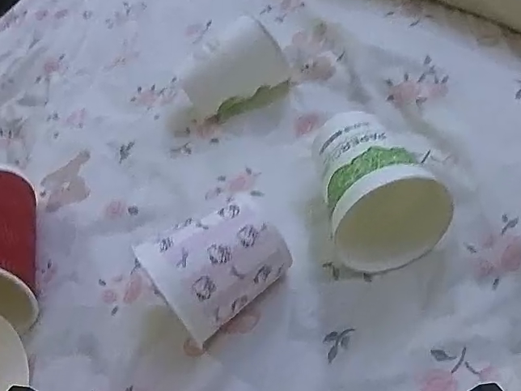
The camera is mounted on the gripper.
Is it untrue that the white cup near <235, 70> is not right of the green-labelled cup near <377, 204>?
no
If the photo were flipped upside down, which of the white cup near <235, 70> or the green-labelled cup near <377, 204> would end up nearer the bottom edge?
the white cup
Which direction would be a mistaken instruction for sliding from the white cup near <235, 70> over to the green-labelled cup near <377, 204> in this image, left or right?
left
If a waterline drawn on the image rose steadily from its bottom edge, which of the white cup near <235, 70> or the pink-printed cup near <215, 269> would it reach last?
the white cup
